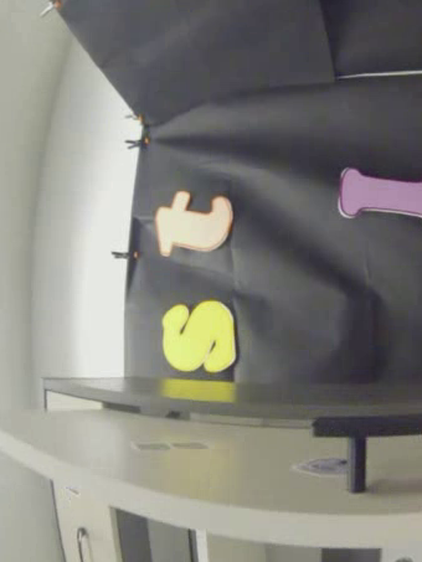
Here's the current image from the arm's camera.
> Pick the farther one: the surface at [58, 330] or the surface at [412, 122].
the surface at [58, 330]
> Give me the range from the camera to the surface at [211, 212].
105.7 cm
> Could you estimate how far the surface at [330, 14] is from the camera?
71.9 cm
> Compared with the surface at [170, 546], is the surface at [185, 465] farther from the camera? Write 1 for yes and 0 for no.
0
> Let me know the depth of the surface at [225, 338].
99.2 cm
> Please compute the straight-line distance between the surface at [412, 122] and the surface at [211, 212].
64.0 cm
